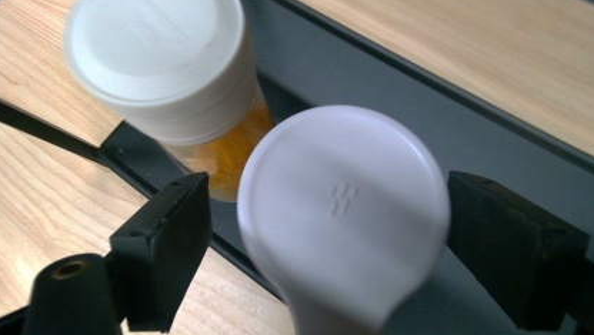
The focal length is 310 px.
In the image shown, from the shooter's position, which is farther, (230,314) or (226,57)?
(230,314)

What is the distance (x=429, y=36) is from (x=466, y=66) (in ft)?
0.134

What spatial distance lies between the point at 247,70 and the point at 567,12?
31.7 cm

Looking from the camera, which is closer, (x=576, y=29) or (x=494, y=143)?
(x=494, y=143)

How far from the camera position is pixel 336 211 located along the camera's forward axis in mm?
87

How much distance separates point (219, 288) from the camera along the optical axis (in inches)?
8.54

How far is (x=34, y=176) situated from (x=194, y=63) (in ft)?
0.787

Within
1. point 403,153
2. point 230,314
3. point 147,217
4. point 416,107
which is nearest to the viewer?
point 147,217

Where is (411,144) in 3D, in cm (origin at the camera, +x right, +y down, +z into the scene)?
(3.4, -0.7, 9.1)

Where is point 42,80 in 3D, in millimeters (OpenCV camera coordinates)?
(-225, -77, 271)

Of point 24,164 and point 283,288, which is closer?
point 283,288

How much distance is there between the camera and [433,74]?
0.238 meters

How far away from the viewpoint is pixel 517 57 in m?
0.259

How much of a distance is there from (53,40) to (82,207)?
165 mm

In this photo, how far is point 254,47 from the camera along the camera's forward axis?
25.6cm

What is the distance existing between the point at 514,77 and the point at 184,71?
0.272 metres

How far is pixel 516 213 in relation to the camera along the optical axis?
0.230 ft

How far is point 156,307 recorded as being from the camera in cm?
6.6

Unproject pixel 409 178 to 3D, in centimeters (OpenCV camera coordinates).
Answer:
(3.2, 0.3, 8.8)

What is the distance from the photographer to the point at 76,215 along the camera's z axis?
236 mm

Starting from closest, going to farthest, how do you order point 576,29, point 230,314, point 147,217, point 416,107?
point 147,217, point 230,314, point 416,107, point 576,29

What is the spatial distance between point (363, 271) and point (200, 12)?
90 millimetres

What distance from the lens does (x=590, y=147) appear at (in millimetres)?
235
